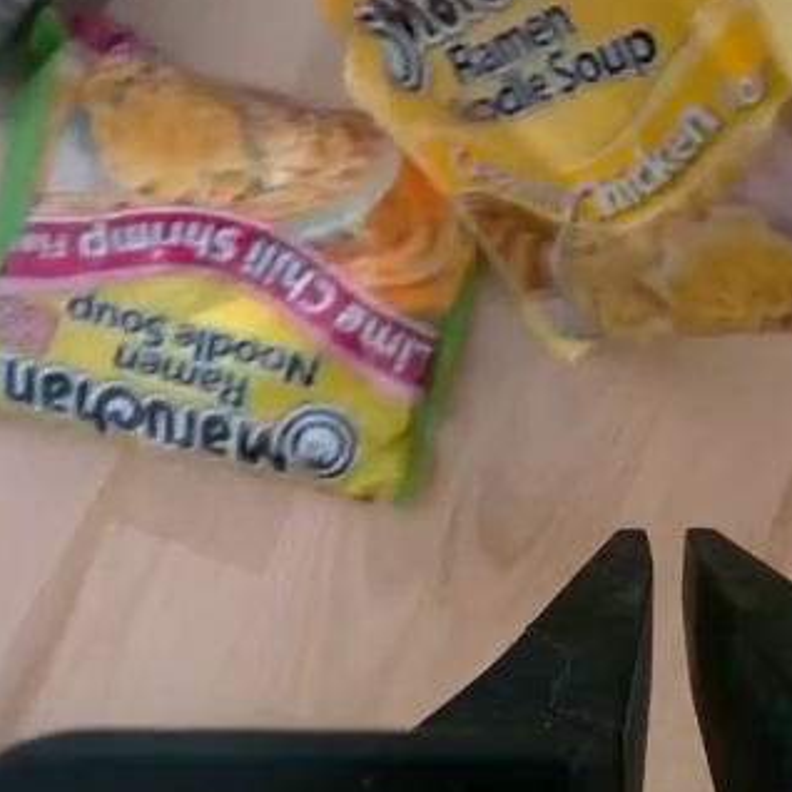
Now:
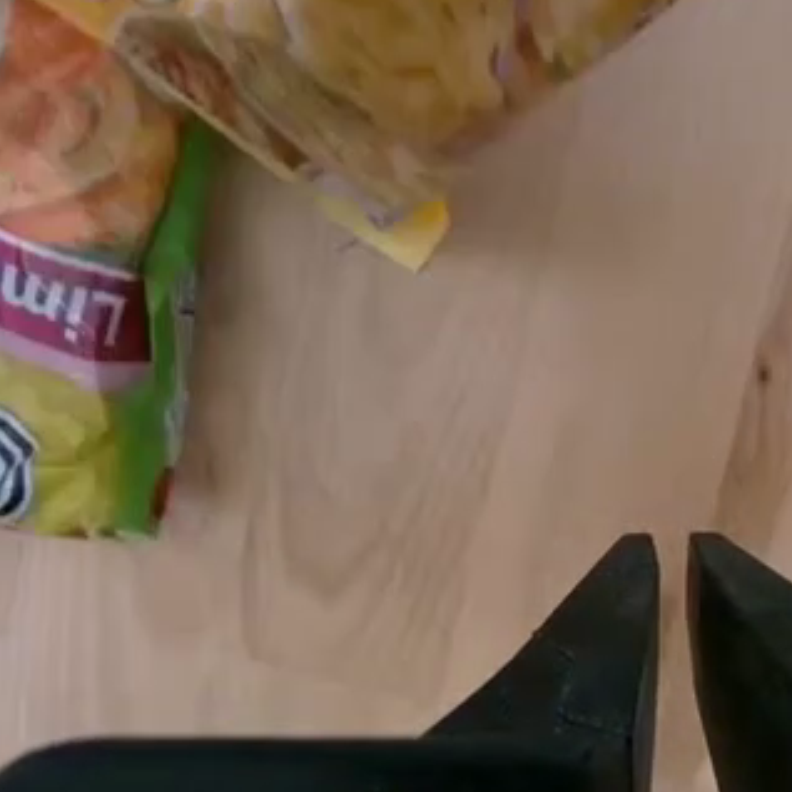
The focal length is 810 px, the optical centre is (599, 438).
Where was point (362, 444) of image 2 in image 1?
[540, 466]
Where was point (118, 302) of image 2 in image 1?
[427, 351]
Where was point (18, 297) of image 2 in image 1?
[372, 339]
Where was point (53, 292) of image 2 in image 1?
[394, 339]
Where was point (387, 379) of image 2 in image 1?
[563, 425]
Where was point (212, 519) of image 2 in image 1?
[430, 501]
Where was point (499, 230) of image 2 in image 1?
[648, 339]
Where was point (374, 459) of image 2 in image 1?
[547, 477]
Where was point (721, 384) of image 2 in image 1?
[778, 455]
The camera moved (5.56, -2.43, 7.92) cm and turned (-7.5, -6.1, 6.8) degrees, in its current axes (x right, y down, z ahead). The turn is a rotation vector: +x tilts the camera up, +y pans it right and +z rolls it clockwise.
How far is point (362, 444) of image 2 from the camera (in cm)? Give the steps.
In image 1: (540, 466)
Lens distortion: small
Without the rotation = (540, 466) rotated by (7.5, 6.1, -6.8) degrees = (624, 362)
Shift in x = 624 − 362 = 262 px
Pixels from centre = 624 − 599 = 25 px
Depth = (focal length × move right − pixels from centre × move ahead) ÷ shift = (810 × 5.56 − 25 × 7.92) ÷ 262 = (4503.6 − 198) ÷ 262 = 4305.6 ÷ 262 = 16.4 cm
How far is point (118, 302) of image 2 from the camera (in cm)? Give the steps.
In image 1: (427, 351)
Lens distortion: small
Without the rotation = (427, 351) rotated by (7.5, 6.1, -6.8) degrees = (497, 260)
Shift in x = 497 − 118 = 379 px
Pixels from centre = 497 − 599 = -102 px
Depth = (focal length × move right − pixels from centre × move ahead) ÷ shift = (810 × 5.56 − (-102) × 7.92) ÷ 379 = (4503.6 − (-807.84)) ÷ 379 = 5311.44 ÷ 379 = 14.0 cm
